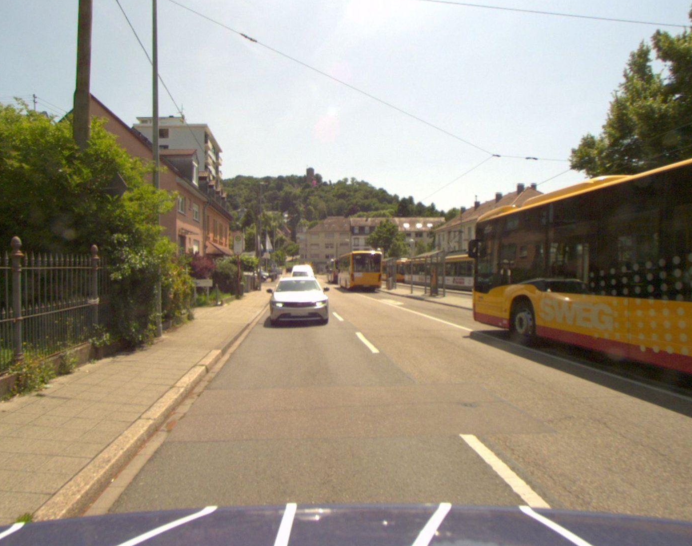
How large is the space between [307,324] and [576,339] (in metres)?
8.55

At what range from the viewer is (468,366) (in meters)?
8.28

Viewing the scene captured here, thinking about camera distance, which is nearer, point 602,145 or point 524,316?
point 524,316

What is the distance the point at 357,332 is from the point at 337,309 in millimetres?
7656

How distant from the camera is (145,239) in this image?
27.2ft

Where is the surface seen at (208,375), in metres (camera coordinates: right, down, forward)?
(-2.32, 1.69, 7.24)

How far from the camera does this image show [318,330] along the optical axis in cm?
1323

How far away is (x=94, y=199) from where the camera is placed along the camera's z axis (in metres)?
8.07

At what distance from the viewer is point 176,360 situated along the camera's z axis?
794cm

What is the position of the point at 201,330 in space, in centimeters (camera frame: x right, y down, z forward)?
(-406, 158, 1206)

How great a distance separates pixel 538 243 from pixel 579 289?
1.77 metres

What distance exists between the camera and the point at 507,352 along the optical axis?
9.84m

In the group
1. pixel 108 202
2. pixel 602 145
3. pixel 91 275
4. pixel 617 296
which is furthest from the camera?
pixel 602 145

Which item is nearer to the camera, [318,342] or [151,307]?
[151,307]

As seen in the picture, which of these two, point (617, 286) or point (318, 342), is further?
point (318, 342)

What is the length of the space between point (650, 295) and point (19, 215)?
10.1 meters

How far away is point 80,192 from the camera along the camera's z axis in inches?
290

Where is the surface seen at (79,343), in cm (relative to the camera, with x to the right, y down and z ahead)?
(-421, 111, 665)

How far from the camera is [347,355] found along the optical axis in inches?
366

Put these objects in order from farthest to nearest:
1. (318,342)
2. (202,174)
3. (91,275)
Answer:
(202,174)
(318,342)
(91,275)

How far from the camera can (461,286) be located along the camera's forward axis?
3772 centimetres

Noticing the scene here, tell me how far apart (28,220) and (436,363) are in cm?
760

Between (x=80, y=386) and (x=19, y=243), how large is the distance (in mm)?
3351
